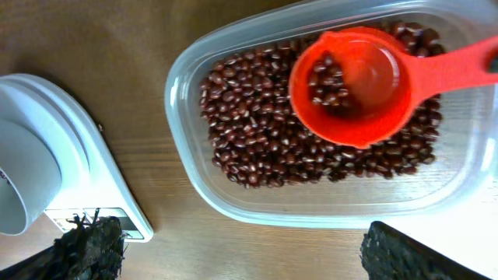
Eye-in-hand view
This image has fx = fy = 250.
Question: In the end effector frame, what up/down move lines me up with the scoop?
(A) up 4.7 centimeters (B) down 4.7 centimeters
Answer: A

Question: Give the along-axis distance from the fingertip plane to the scale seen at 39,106.
(A) 9.5 centimeters (B) 15.0 centimeters (C) 6.0 centimeters
Answer: B

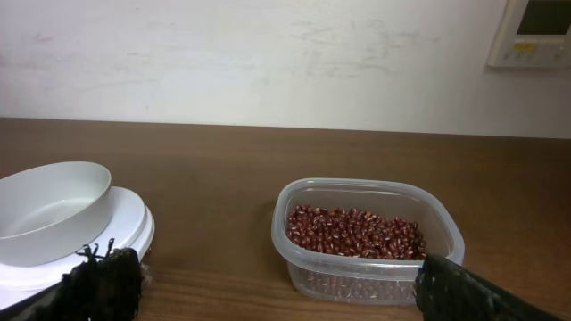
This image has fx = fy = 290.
Question: Give the along-axis distance from the fingertip plane to the white bowl seen at 54,236.
(A) 25.2 centimeters (B) 112.0 centimeters (C) 53.1 centimeters (D) 11.9 centimeters
Answer: D

